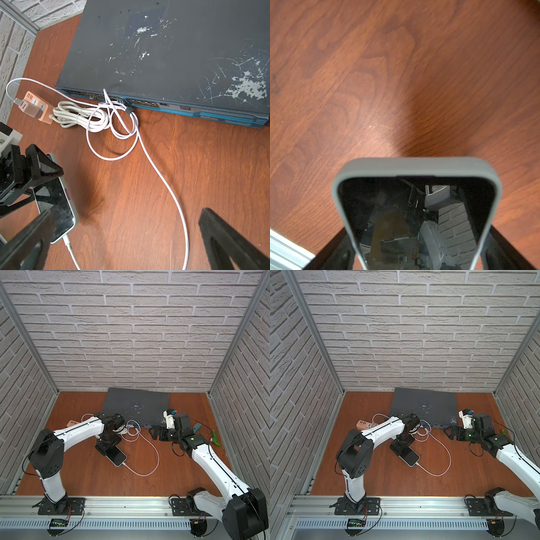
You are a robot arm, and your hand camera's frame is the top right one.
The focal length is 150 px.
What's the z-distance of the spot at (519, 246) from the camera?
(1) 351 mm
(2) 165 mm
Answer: 2
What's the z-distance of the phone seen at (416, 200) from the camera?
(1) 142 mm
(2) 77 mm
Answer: 2
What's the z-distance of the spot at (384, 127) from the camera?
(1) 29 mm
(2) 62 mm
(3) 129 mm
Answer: 3
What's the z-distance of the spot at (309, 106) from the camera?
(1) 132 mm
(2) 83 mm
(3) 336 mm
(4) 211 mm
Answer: 1
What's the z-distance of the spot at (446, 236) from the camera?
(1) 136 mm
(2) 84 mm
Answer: 2
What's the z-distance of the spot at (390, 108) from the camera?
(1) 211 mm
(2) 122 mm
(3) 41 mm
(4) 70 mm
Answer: 2
